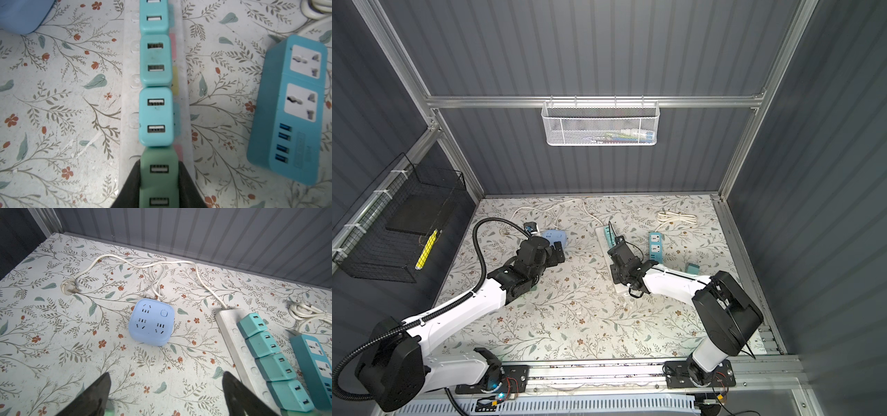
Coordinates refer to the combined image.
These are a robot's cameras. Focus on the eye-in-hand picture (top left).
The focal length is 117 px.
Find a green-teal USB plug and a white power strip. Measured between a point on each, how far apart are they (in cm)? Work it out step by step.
Green-teal USB plug: at (159, 180), depth: about 7.6 cm
White power strip: at (129, 100), depth: about 13.2 cm
Difference in the image plane: about 5.9 cm
Depth difference = 13.2 - 7.6 = 5.6 cm
Distance = sqrt(difference in the image plane^2 + depth difference^2) = sqrt(5.9^2 + 5.6^2) = 8.1 cm
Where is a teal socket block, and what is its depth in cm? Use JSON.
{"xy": [291, 108], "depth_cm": 12.9}
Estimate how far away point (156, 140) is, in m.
0.081
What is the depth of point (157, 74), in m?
0.088
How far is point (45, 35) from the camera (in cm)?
18.3
